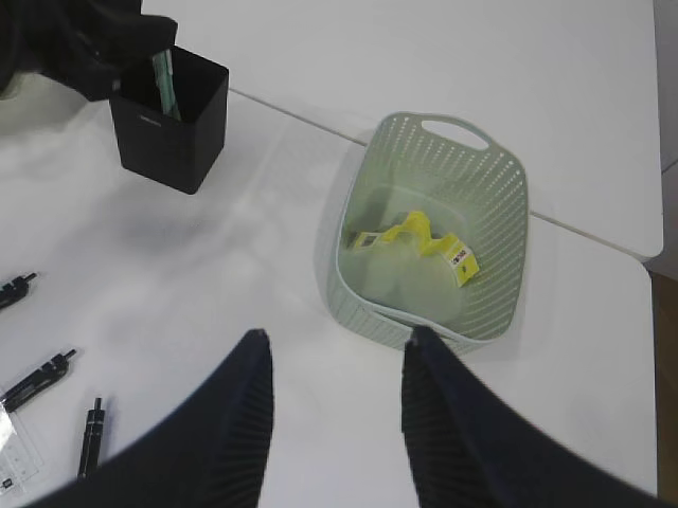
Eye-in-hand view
- How much farther forward along the gripper's pointing direction is the pen at (95, 415) than the fingertips?
- Something like 7.5 inches.
- Do you need to move left to be aligned with the basket at (469, 189)? Answer yes or no.
- No.
- With respect to the gripper, is the pen at (95, 415) located on the left or on the right?
- Going by the photo, left.
